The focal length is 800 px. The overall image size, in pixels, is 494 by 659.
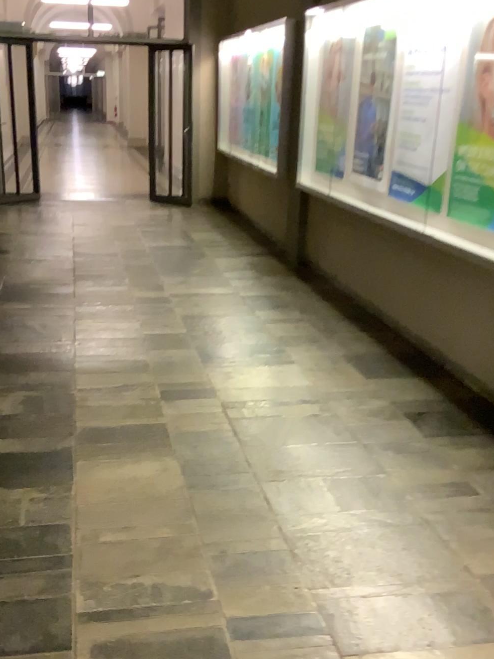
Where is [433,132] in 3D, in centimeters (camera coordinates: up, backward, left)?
(116, -484, -110)

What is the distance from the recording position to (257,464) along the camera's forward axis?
3467mm

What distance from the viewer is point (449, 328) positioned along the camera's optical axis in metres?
4.76

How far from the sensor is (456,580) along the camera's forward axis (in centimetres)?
267

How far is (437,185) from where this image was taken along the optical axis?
472 cm

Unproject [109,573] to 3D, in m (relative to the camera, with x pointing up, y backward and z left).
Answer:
(-0.82, -2.62, 0.46)

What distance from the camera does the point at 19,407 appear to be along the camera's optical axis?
13.0ft

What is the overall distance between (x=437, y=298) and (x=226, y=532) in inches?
96.4

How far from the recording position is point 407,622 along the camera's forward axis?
2.44 metres

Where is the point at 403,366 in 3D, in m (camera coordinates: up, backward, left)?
(-0.22, -4.80, -0.94)

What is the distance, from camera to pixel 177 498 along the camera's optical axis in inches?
124

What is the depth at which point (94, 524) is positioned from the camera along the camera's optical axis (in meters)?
2.92

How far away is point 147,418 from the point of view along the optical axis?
12.7 feet

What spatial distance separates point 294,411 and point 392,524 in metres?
1.12
